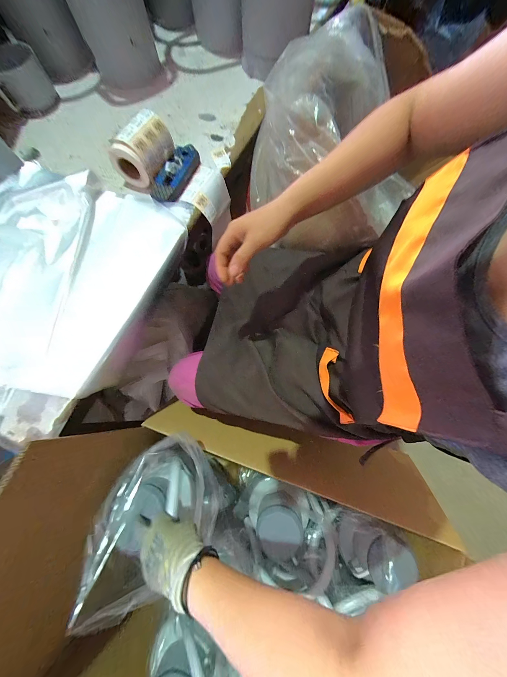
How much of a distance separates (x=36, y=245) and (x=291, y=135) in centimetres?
49.6

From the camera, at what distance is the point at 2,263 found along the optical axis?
1.311 feet

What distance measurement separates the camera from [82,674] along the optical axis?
51.2 centimetres

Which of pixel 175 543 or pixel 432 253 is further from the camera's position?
pixel 175 543

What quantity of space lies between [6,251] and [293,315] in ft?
1.721

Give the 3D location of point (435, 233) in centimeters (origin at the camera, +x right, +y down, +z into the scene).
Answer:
(15.8, -9.1, 20.3)

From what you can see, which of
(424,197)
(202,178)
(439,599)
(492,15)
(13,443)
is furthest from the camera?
(492,15)

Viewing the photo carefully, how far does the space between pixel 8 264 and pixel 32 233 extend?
0.067 meters

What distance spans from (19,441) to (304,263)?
57.0cm

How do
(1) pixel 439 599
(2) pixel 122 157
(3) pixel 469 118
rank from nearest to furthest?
(1) pixel 439 599 → (3) pixel 469 118 → (2) pixel 122 157

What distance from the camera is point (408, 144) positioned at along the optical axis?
1.025ft

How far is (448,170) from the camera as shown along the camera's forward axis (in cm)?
22.1

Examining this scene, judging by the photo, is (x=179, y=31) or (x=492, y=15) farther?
(x=492, y=15)

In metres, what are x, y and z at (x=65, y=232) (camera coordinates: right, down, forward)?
(-0.335, -0.189, 0.417)

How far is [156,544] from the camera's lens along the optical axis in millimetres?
332

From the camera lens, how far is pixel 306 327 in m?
0.484

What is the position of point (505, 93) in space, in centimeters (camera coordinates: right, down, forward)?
(29.0, -28.1, 26.9)

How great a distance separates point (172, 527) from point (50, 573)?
22.20 inches

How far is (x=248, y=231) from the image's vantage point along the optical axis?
32.2 centimetres

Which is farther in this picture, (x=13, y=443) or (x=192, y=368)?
(x=192, y=368)

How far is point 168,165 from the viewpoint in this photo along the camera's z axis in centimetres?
47.8

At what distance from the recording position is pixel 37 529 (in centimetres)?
62.0

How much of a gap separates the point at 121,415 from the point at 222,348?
471 mm
